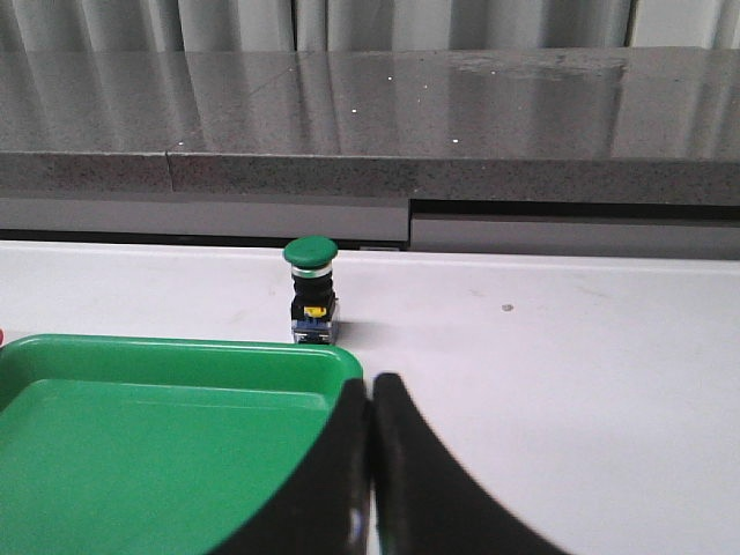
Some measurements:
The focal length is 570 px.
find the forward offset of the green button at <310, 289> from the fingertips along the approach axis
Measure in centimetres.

Only counting the approach direction, the green button at <310, 289> is forward of the fingertip plane by 26.8 cm.

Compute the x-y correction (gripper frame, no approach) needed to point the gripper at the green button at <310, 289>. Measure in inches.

To center the green button at <310, 289> on the tool axis, the gripper moves 1.7 in left and 3.4 in down.

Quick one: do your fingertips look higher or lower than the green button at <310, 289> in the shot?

The fingertips are lower in the shot.

